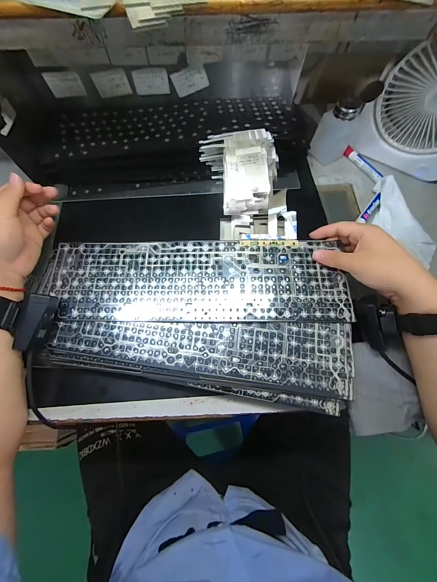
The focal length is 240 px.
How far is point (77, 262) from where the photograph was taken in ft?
1.15

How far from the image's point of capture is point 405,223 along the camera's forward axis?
1.373ft

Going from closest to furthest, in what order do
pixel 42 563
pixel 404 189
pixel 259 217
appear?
pixel 259 217 < pixel 404 189 < pixel 42 563

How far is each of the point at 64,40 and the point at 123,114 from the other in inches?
8.42

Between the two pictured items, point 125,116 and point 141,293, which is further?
point 125,116

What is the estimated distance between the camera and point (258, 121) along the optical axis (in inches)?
15.19

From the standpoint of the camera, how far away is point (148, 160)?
41.4cm

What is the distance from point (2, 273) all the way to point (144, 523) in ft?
1.57

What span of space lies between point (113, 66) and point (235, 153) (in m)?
0.26

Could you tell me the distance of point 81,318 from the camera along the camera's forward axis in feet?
1.06

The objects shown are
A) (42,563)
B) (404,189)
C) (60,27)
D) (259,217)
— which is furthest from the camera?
(42,563)

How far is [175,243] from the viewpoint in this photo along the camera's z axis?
1.164 feet

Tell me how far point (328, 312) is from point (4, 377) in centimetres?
41.3

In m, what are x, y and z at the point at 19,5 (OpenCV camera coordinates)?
(-0.183, -0.262, 0.200)

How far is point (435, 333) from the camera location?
27.7 centimetres

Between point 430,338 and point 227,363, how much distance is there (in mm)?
239

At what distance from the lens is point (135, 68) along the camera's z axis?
383 mm

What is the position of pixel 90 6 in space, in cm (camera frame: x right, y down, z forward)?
(-11.5, -25.6, 19.8)

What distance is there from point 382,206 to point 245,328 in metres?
0.34

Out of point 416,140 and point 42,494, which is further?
point 42,494

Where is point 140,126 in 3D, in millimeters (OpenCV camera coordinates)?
(-141, -299, 411)

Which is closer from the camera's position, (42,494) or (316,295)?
(316,295)

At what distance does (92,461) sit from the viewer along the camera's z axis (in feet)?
1.72
